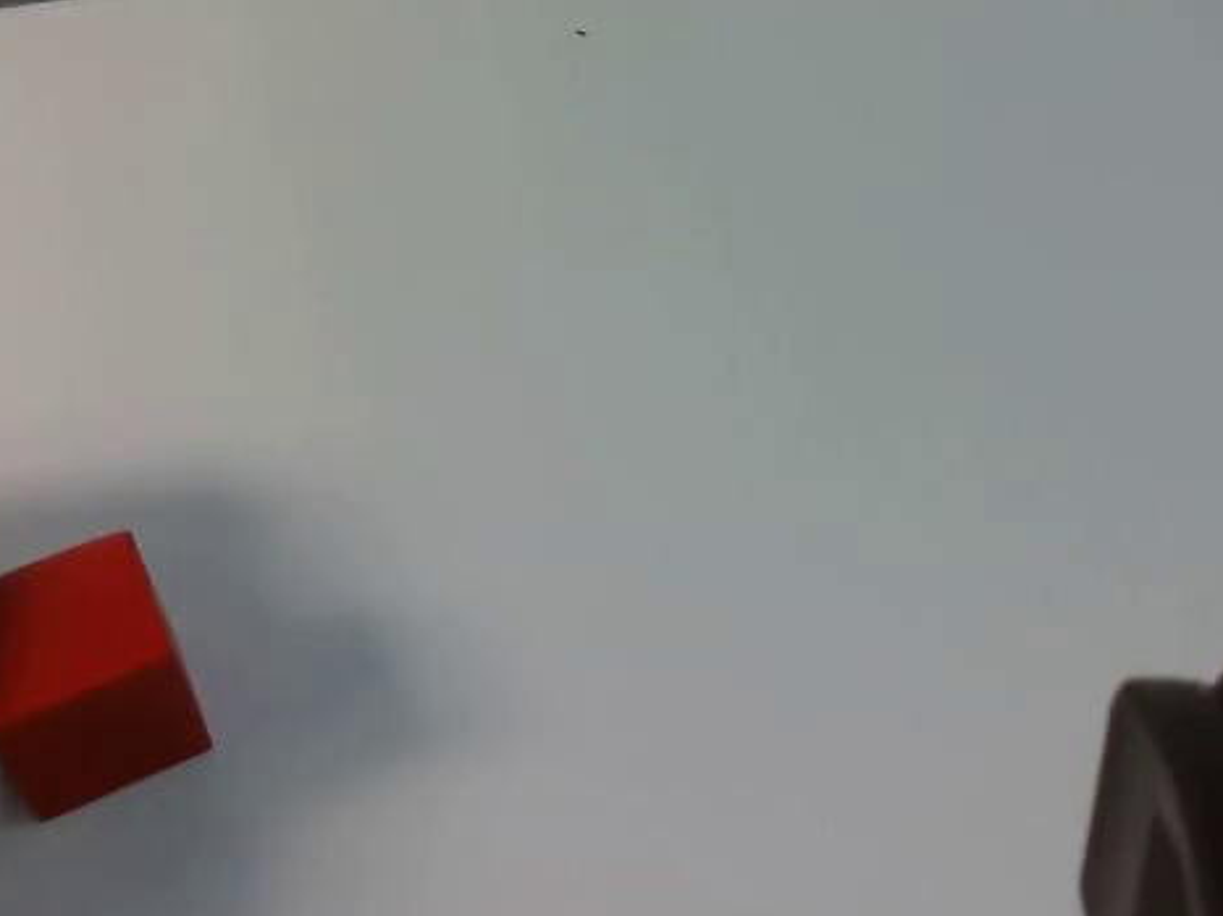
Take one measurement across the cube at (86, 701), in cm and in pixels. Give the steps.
True size: about 6.7 cm
Endpoints: (32, 565), (122, 789)
Size in pixels = sqrt((122 - 32)^2 + (789 - 565)^2) = 241 px
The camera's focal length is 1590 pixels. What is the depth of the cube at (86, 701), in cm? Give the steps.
Depth = focal length * true size / size in pixels = 1590 * 6.7 / 241 = 44.2 cm
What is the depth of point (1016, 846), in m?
0.426
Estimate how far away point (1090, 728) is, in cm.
45.0
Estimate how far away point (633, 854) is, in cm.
42.9
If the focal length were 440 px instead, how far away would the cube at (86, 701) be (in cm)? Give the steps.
Depth = focal length * true size / size in pixels = 440 * 6.7 / 241 = 12.2 cm
